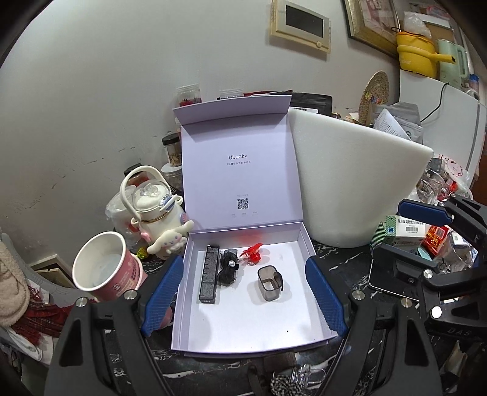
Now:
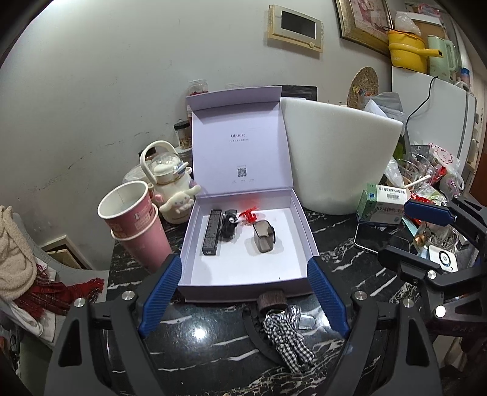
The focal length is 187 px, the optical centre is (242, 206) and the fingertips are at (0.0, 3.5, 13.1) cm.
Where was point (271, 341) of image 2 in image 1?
out of view
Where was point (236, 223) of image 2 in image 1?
[237, 265]
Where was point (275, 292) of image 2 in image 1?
[284, 354]
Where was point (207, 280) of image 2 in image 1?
[207, 334]
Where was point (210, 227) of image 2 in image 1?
[207, 269]
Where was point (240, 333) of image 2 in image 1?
[245, 390]
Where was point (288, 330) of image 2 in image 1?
[297, 394]
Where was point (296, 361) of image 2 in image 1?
out of view
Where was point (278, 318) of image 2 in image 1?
[286, 380]
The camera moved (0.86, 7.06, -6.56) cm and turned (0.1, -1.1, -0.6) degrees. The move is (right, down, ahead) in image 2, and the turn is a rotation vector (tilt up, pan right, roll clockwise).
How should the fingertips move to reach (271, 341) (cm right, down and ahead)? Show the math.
Same point in image 1: out of view, so can't triangulate
Depth ≈ 20.0 cm
Right of the camera ≈ 3.8 cm
Down from the camera ≈ 18.0 cm
Offset = (right, down, depth) - fingertips = (3.8, 18.0, 20.0) - (0.0, 3.5, 13.1) = (3.8, 14.5, 6.9) cm
Between the fingers? no
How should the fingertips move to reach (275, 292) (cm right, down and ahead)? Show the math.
Same point in image 1: (284, 354)
Lens distortion: too large to triangulate
Depth ≈ 24.6 cm
Right of the camera ≈ 4.7 cm
Down from the camera ≈ 12.4 cm
Offset = (right, down, depth) - fingertips = (4.7, 12.4, 24.6) - (0.0, 3.5, 13.1) = (4.7, 8.9, 11.5) cm
Between the fingers? no
